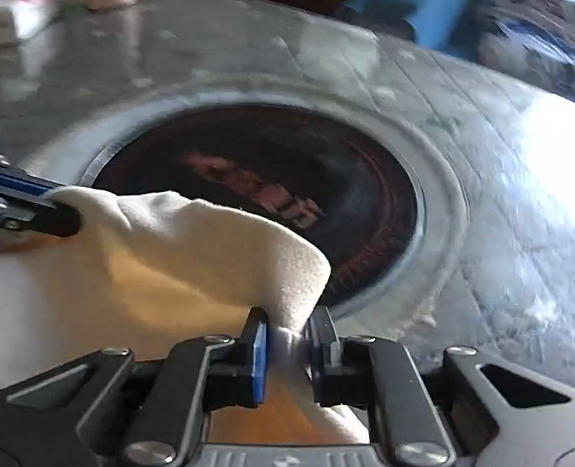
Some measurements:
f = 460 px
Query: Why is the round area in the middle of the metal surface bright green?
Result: It isn't green, it's dark, nearly black with some reddish marks.
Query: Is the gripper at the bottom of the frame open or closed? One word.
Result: Closed
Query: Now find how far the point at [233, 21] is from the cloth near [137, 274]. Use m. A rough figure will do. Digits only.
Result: 0.49
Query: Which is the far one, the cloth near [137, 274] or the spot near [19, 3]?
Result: spot near [19, 3]
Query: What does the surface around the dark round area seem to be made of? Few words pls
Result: Shiny metal, maybe steel
